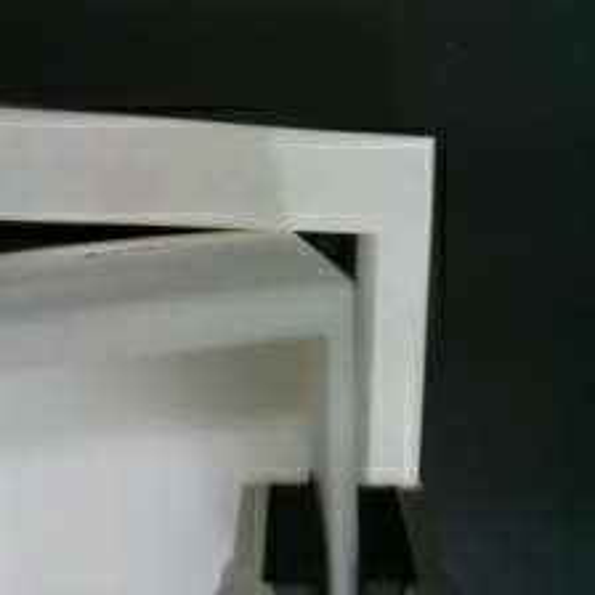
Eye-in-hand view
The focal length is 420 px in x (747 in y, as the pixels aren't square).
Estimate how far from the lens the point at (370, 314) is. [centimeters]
Approximately 15.8 centimeters.
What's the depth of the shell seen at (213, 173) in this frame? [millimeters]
Approximately 144 millimeters.
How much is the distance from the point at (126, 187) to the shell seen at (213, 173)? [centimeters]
Approximately 2.9 centimeters.
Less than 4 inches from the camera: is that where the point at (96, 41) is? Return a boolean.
False
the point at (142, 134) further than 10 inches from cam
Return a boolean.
False
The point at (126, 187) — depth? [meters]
Approximately 0.141 meters.
